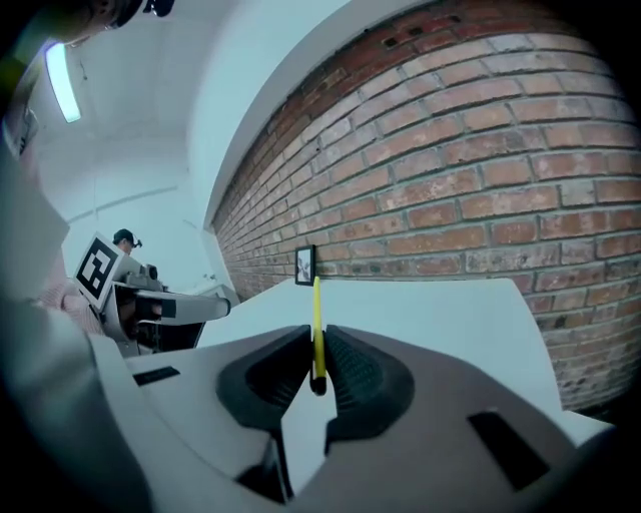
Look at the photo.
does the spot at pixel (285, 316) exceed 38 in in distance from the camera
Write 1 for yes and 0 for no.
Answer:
0
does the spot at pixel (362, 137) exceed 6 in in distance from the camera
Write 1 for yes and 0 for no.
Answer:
1
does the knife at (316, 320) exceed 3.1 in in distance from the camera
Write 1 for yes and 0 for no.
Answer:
1
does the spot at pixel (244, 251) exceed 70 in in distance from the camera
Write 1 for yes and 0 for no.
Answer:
0
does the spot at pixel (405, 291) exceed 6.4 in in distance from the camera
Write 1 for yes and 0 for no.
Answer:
1
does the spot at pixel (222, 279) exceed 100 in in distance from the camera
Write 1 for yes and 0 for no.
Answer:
0
